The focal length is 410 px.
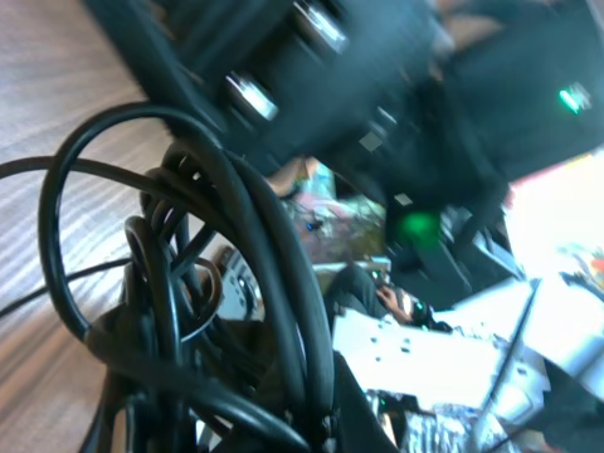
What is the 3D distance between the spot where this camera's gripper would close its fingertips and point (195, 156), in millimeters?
57

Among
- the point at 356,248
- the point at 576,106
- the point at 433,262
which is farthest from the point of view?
the point at 356,248

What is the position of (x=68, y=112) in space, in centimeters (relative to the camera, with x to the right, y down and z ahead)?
(-18.3, -8.9, 32.2)

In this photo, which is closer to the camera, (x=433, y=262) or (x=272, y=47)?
(x=272, y=47)

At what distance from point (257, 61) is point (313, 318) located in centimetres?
6.1

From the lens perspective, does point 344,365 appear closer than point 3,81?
Yes

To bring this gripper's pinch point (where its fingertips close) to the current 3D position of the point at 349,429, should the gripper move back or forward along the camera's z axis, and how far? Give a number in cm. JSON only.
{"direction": "back", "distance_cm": 3.4}

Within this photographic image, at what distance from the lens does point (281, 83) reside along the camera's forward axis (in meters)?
0.099

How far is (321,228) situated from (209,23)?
2652mm

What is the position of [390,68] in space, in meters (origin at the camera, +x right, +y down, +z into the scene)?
(0.022, -0.038, 0.098)

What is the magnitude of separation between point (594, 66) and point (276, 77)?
5.55 inches

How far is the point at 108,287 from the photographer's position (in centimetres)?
35.1

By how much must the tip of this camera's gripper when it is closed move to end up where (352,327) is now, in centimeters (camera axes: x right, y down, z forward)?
(4.5, 5.9, 27.8)

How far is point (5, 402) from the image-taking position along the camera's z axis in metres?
0.263

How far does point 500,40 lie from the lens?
0.164m

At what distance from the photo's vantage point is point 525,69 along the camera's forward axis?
0.543 ft

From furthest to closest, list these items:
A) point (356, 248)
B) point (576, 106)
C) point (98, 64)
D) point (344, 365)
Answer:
point (356, 248)
point (98, 64)
point (576, 106)
point (344, 365)

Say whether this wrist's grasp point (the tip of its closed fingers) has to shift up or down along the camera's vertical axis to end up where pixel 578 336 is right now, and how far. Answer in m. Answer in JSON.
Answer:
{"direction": "down", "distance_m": 0.045}

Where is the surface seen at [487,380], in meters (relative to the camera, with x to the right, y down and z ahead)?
(0.161, 0.134, 0.347)

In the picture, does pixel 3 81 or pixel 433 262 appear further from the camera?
pixel 3 81

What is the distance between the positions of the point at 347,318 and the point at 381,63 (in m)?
0.308

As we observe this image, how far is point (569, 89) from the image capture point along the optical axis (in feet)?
0.550

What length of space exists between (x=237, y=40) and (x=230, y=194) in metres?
0.037

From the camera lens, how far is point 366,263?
239.0cm

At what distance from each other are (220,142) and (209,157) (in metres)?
0.011

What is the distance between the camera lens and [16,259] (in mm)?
276

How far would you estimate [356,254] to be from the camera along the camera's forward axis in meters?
2.656
